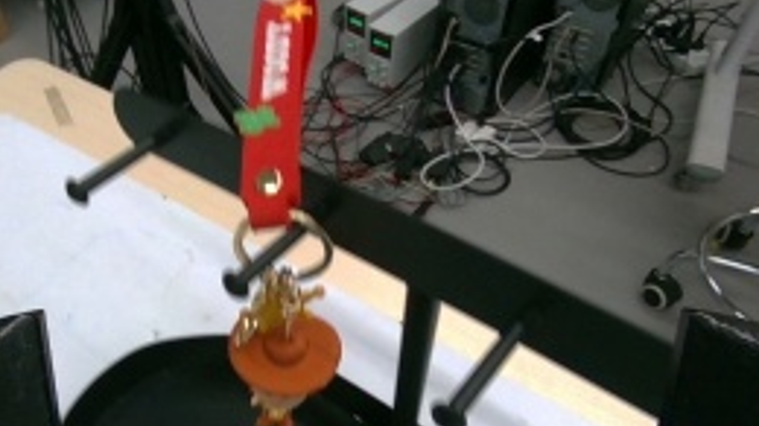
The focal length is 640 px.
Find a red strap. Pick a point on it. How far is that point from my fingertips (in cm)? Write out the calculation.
Where the fingertips would meet: pixel (338, 345), depth ≈ 11.2 cm
Red strap: pixel (287, 24), depth ≈ 20.7 cm
Ahead = object depth − fingertip depth = 20.7 − 11.2 = 9.5 cm
Right of the fingertips ≈ -0.9 cm
Down from the fingertips ≈ -9.9 cm
Straight-line distance = √(ahead² + right² + down²) = √(9.5² + (-0.9)² + (-9.9)²) = 13.8 cm
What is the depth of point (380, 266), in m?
0.185
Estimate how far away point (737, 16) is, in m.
1.680
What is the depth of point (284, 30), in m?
0.206
